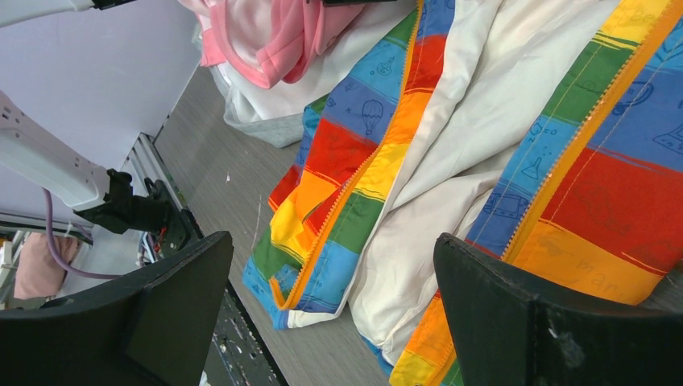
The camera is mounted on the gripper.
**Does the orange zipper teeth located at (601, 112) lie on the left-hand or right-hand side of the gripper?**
right

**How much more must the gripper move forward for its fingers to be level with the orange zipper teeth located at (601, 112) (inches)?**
around 3.7 inches

